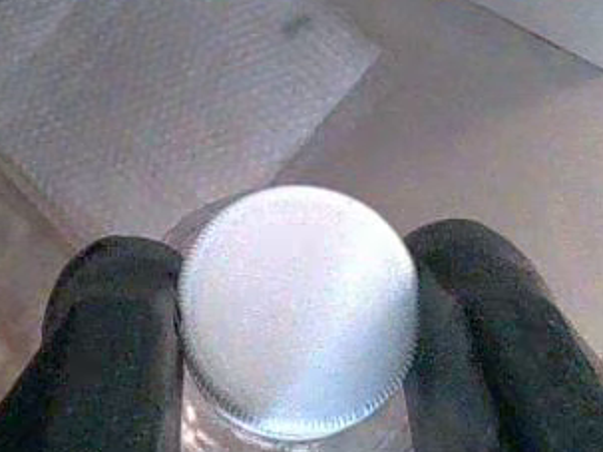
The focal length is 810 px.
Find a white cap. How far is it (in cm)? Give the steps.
Pixel: (297, 279)
Edges: (182, 313), (416, 313)
Apparent size = 416 − 182 = 234 px
True size ≈ 2.6 cm
Distance = focal length × true size ÷ apparent size = 810 × 2.6 ÷ 234 = 9.0 cm
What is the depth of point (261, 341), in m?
0.088
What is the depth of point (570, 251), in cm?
61.6
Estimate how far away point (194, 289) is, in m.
0.089
